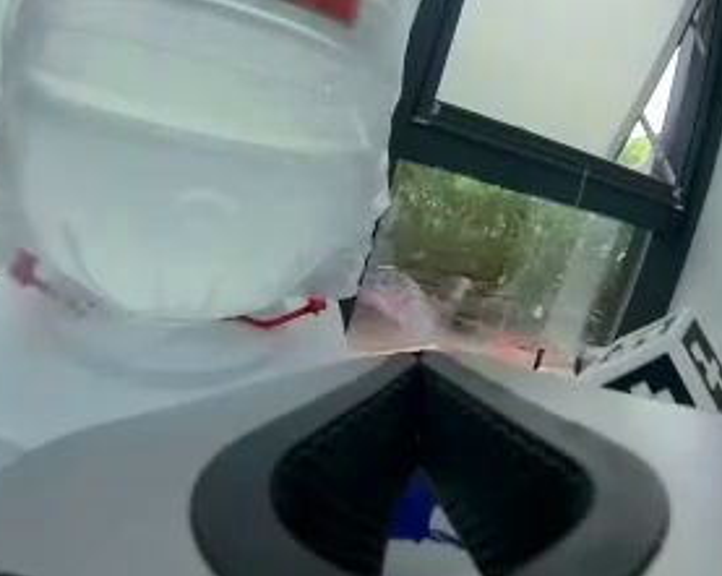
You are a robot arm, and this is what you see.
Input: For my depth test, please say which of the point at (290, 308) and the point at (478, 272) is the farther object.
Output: The point at (478, 272) lies farther out.
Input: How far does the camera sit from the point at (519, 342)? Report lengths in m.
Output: Roughly 1.314 meters from the viewpoint.
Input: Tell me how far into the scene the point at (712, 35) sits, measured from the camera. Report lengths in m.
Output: Maybe 0.713 meters.
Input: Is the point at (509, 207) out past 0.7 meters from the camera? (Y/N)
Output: Y
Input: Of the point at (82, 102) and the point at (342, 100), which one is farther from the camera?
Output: The point at (342, 100) sits farther back.
